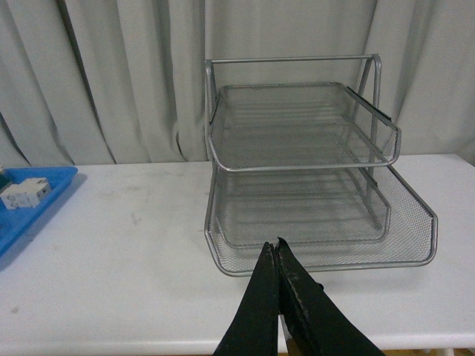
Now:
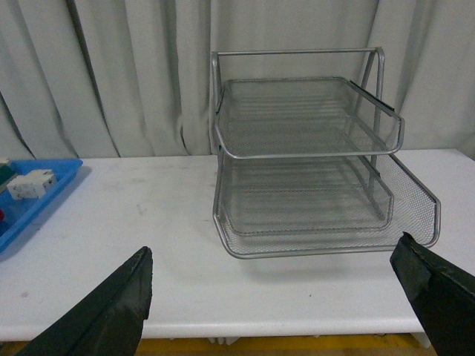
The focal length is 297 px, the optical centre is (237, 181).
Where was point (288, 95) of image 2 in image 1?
[285, 100]
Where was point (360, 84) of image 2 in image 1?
[357, 90]
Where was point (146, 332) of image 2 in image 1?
[138, 350]
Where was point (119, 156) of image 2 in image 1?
[114, 162]
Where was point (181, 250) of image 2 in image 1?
[175, 262]
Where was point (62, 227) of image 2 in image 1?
[55, 238]
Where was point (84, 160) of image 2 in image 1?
[79, 167]
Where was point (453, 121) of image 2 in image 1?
[452, 126]
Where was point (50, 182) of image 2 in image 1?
[44, 190]
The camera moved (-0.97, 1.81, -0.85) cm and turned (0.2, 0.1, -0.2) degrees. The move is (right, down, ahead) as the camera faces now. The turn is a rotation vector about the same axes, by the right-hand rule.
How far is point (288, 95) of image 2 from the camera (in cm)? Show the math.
In image 1: (285, 100)
Lens distortion: small
Corrected for the turn = (285, 100) rotated by (-0.2, -0.1, 0.2) degrees = (285, 101)
Disparity in y = 101 - 95 = 6 px, too small to triangulate
Depth by eye: about 68.9 cm
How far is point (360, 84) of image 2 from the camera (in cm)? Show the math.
In image 1: (357, 90)
Lens distortion: small
Corrected for the turn = (357, 90) rotated by (-0.2, -0.1, 0.2) degrees = (357, 92)
Disparity in y = 92 - 84 = 8 px, too small to triangulate
Depth by eye: about 64.5 cm
